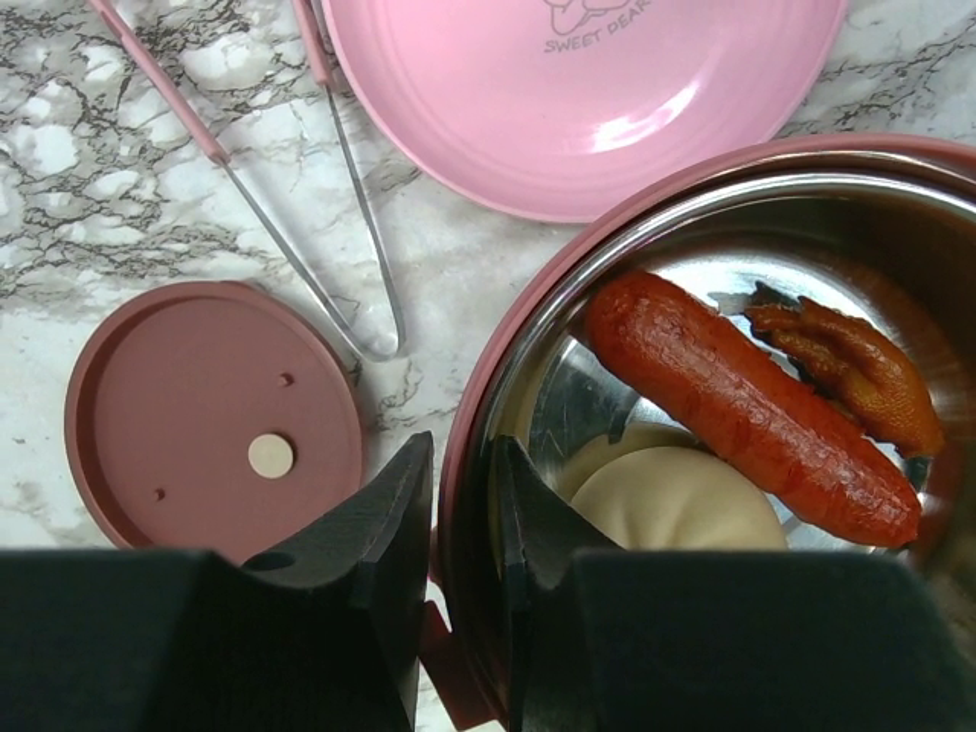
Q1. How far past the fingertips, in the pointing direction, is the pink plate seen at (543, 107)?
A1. 16.5 centimeters

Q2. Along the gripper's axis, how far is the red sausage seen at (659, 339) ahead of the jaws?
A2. 1.2 centimeters

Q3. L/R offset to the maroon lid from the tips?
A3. Left: 12.2 centimeters

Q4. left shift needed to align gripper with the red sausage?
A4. No

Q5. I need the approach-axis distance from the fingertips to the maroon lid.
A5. 7.5 centimeters

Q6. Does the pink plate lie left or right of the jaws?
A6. Right

